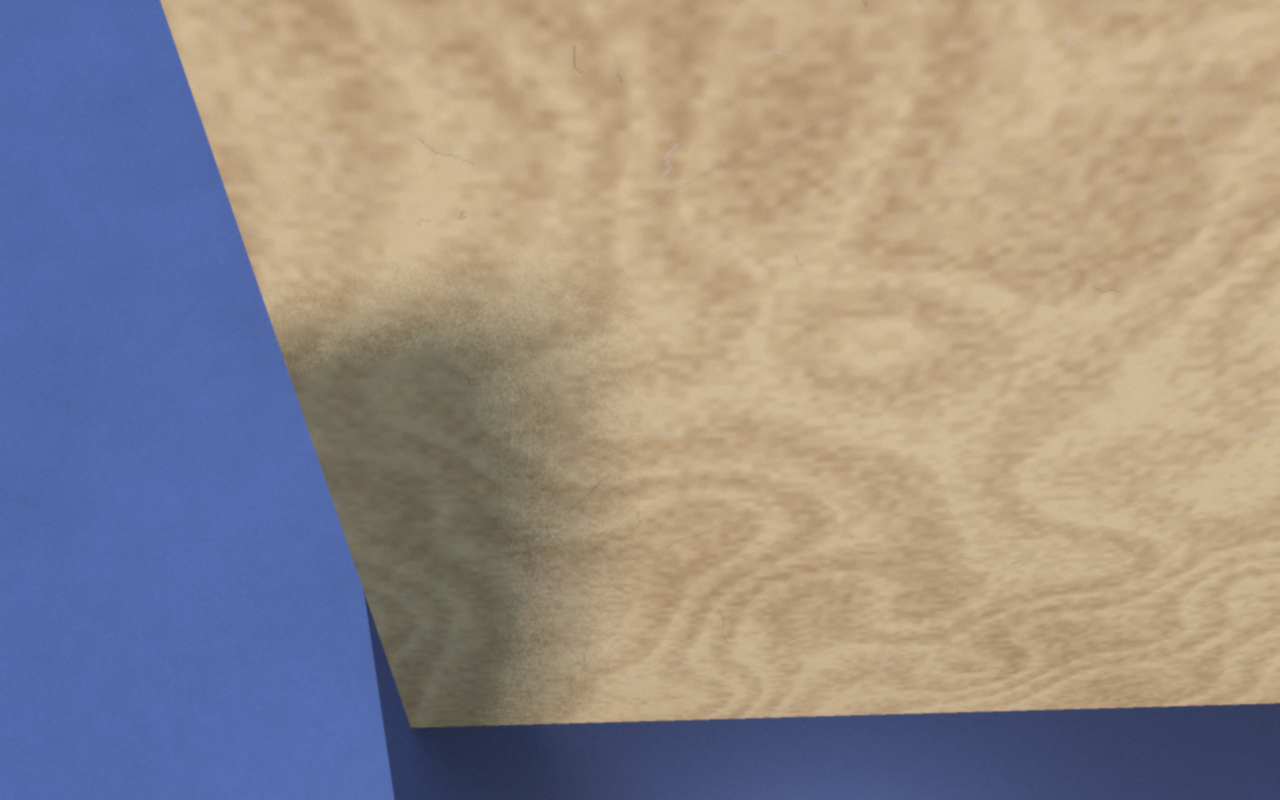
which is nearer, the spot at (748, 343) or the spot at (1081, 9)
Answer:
Between the spot at (748, 343) and the spot at (1081, 9), the one that comes first in depth is the spot at (1081, 9).
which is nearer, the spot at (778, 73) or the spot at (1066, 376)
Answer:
Between the spot at (778, 73) and the spot at (1066, 376), the one that comes first in depth is the spot at (778, 73).
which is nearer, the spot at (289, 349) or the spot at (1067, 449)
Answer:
Between the spot at (289, 349) and the spot at (1067, 449), the one that comes first in depth is the spot at (289, 349).
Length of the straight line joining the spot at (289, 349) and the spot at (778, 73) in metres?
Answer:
distance from the spot at (289, 349) to the spot at (778, 73) is roughly 0.056 m
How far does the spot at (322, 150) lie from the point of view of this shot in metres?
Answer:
The range from the camera to the spot at (322, 150) is 0.107 m.
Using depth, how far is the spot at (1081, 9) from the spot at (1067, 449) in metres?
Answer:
The direct distance between the spot at (1081, 9) and the spot at (1067, 449) works out to 0.066 m.
